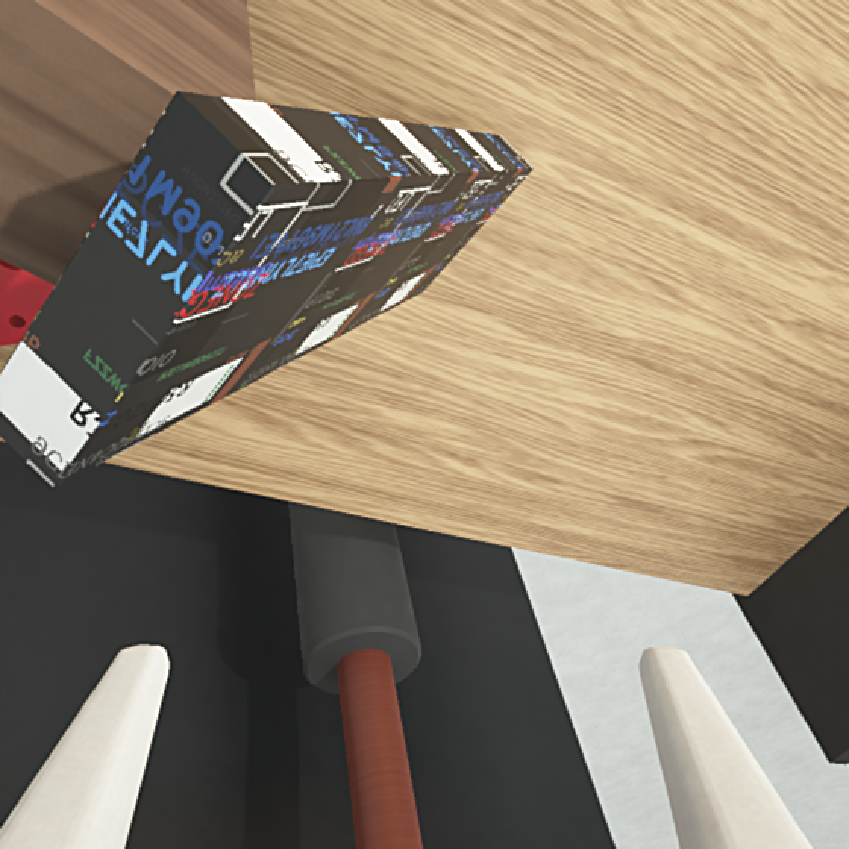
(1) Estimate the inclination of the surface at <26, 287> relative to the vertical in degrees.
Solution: About 90 degrees.
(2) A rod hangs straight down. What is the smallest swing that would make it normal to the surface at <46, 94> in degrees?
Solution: About 0 degrees.
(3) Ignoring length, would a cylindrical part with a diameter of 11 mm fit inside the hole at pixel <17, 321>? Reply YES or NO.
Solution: NO.
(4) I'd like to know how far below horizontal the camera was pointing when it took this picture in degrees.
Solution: About 47 degrees.
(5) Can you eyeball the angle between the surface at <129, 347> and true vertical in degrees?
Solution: About 54 degrees.
